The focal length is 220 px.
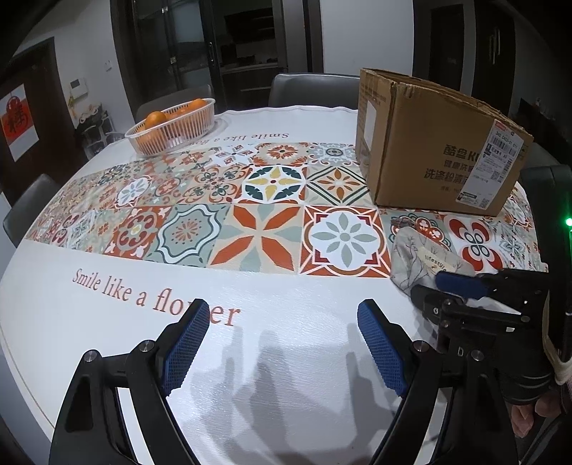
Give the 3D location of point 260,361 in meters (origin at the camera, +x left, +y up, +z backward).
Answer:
(0.017, -0.089, -0.148)

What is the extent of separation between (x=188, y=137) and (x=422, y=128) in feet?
1.57

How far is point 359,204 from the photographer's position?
0.838ft

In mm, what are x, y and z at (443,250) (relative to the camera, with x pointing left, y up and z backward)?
(-168, -8, -187)

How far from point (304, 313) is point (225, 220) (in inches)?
5.70

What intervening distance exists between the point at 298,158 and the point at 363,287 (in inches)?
9.52

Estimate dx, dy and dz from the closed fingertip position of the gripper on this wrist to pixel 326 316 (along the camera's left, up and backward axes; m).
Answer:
(-0.035, -0.024, -0.038)

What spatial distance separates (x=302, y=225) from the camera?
23.8 centimetres

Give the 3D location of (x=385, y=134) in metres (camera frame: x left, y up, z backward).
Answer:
(-0.101, 0.108, -0.182)

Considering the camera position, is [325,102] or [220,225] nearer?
[220,225]

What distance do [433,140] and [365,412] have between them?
24.9cm

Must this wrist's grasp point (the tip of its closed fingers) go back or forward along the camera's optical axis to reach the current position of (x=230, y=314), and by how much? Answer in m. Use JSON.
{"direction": "forward", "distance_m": 0.045}

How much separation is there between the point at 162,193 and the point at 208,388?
0.30 metres

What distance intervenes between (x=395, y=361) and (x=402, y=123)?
0.20 meters

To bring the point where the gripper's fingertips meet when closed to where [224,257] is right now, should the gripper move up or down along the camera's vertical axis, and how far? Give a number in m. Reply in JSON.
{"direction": "up", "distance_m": 0.020}

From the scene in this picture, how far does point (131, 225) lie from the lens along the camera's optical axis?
268 millimetres

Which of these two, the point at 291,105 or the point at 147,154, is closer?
the point at 147,154

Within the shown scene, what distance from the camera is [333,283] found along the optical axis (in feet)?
0.62

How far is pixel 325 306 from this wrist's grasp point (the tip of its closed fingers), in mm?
59

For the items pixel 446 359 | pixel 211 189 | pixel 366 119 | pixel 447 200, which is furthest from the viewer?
pixel 211 189

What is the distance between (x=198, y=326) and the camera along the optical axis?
0.326 ft

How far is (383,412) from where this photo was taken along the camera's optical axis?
0.11 metres

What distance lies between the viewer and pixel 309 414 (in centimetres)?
11.9

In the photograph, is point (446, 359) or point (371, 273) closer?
point (446, 359)

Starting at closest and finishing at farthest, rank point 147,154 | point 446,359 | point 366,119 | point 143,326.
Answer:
point 446,359, point 143,326, point 366,119, point 147,154

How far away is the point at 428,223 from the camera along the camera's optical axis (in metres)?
0.22

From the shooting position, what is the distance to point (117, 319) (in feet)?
0.56
